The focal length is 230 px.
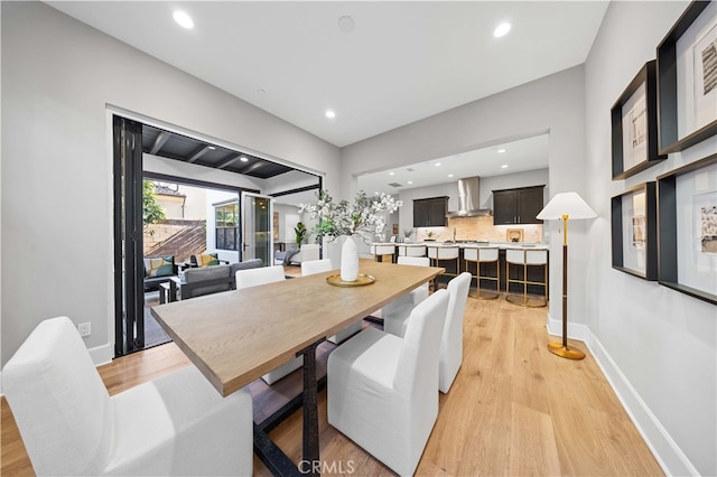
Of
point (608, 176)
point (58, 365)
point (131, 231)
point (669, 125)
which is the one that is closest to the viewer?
point (58, 365)

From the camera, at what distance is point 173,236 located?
6406mm

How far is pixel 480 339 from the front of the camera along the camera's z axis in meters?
2.48

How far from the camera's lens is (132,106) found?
83.7 inches

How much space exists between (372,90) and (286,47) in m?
1.04

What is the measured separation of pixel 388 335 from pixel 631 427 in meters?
1.47

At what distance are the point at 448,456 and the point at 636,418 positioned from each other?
117 cm

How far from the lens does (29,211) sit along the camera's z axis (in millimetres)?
1710

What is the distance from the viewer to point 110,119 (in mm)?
2039

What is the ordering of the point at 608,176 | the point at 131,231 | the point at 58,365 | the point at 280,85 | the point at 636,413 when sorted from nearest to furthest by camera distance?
1. the point at 58,365
2. the point at 636,413
3. the point at 608,176
4. the point at 131,231
5. the point at 280,85

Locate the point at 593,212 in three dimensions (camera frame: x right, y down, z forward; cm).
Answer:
(203, -23, 203)

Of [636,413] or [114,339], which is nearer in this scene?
[636,413]

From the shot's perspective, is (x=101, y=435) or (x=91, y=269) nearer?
(x=101, y=435)

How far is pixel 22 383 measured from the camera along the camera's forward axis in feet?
1.94

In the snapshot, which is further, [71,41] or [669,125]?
[71,41]

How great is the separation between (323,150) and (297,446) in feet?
13.0

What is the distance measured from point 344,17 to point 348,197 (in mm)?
2758

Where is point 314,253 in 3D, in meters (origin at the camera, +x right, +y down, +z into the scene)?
(-1.12, 0.38, 5.94)

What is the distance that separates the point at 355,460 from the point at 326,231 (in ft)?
4.47

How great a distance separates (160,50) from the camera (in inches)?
86.1

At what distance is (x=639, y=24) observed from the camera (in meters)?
1.40

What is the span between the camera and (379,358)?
1278mm

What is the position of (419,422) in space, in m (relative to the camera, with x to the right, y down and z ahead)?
(0.29, 0.88, 1.12)
